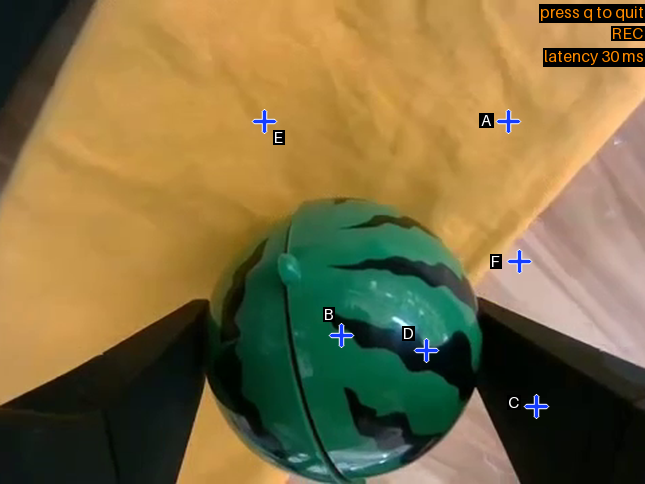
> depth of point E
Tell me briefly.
4.2 inches.
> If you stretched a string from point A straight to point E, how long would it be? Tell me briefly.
I get 2.4 inches.
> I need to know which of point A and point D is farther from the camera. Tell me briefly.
Point A, I'd say.
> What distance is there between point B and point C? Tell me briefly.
Approximately 1.5 inches.
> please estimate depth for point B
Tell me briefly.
Maybe 3.0 inches.
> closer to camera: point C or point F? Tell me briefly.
The nearer one is point C.
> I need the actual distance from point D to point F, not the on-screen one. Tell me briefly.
approx 3.0 inches
